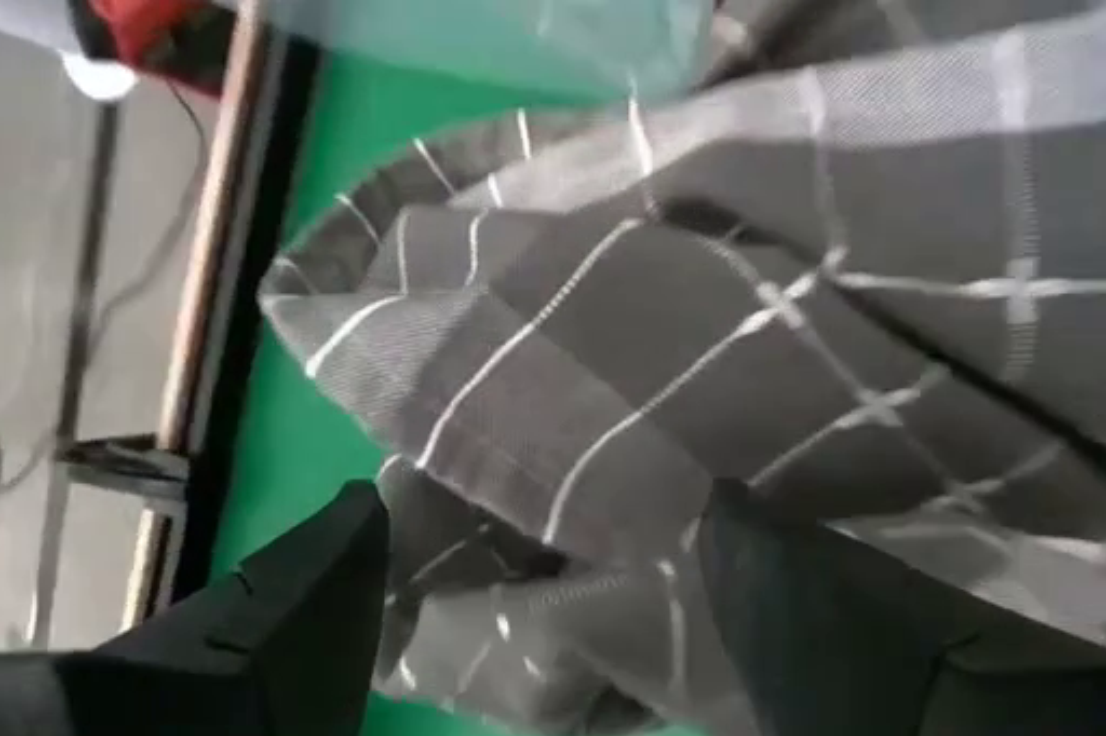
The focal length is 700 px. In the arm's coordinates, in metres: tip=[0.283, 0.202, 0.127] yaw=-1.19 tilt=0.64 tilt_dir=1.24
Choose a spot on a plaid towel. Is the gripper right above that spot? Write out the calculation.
Plaid towel: at (729, 281)
Going straight down, the gripper lands at: (609, 498)
Gap right in the picture ≈ 0.023 m
Gap up in the picture ≈ 0.041 m
Picture right, in the arm's axes = (cos(yaw), sin(yaw)) = (cos(-1.19), sin(-1.19)) = (0.372, -0.928)
Picture up, in the arm's axes = (-sin(yaw), cos(yaw)) = (0.928, 0.372)
Move = gap right × picture right + gap up × picture up = 0.023 × (0.372, -0.928) + 0.041 × (0.928, 0.372) = (0.047, -0.006) m
Target = tip + move = (0.283, 0.202) + (0.047, -0.006) = (0.330, 0.196) m
Length of the move = √(0.047² + (-0.006)²) = 0.047 m
Lined up (within 0.02 m)? 0.047 ≥ 0.02, so no
